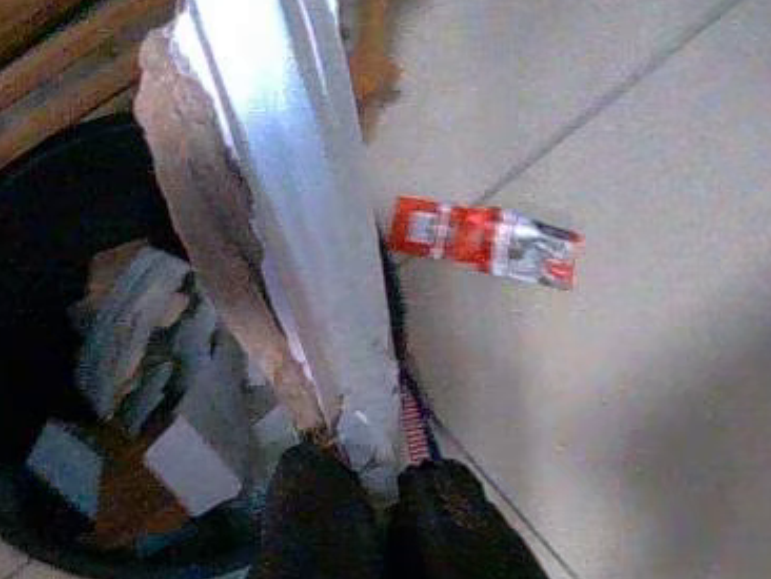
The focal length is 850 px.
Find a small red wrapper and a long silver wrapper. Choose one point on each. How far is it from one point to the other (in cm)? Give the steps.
Small red wrapper: pixel (483, 241), depth ≈ 75.6 cm
Long silver wrapper: pixel (274, 154), depth ≈ 8.9 cm
Difference across the image ≈ 20.2 cm
Depth difference = 75.6 - 8.9 = 66.7 cm
Distance = √(difference across the image² + depth difference²) = √(20.2² + 66.7²) = 69.7 cm
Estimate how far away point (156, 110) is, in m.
0.089
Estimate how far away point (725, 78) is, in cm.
79.6
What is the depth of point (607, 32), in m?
0.807
